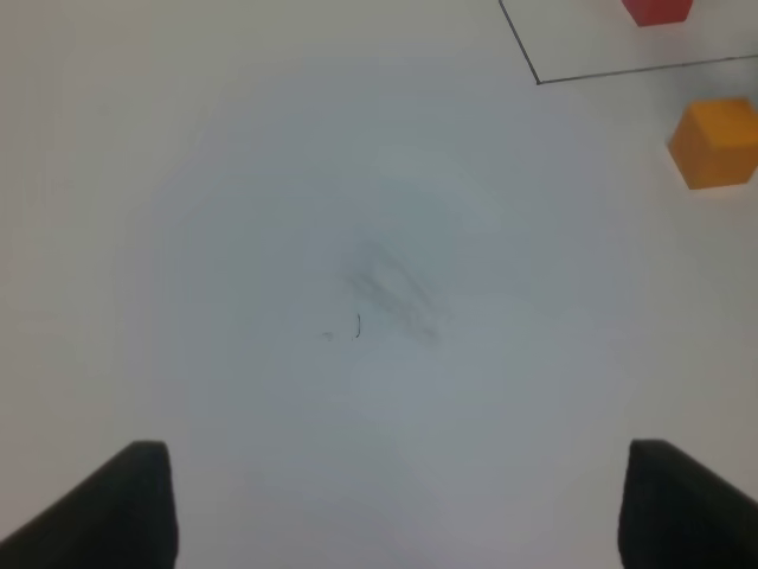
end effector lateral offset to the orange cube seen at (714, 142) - 8 inches to the right
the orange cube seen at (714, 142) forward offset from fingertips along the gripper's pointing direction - 13 inches
